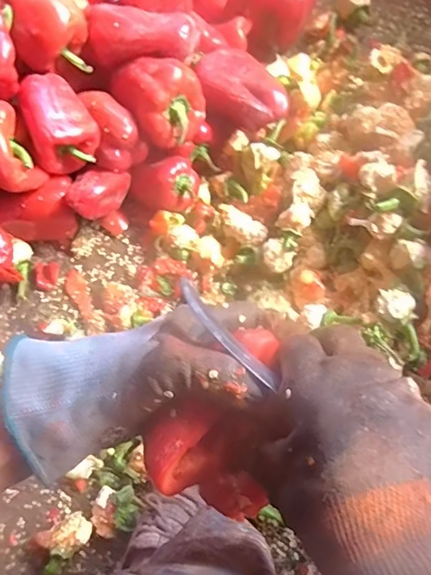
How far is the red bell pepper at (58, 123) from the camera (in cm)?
51.7
